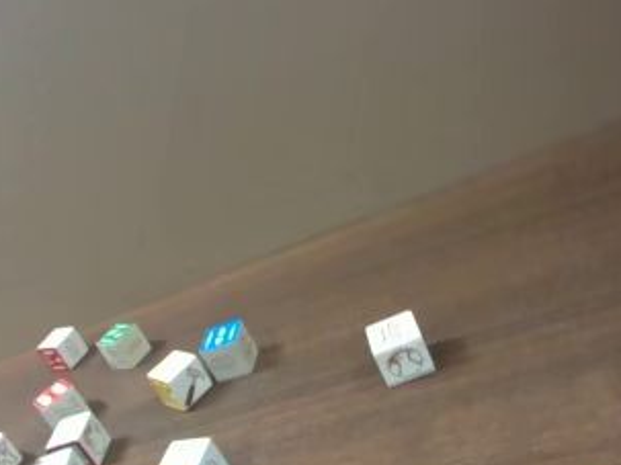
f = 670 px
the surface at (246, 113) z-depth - 596 mm
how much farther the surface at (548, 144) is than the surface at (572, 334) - 226 mm
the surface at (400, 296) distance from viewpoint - 486 mm
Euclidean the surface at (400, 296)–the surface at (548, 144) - 222 mm
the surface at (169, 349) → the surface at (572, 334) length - 325 mm
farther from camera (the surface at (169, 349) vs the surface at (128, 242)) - the surface at (128, 242)
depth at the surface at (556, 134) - 603 mm
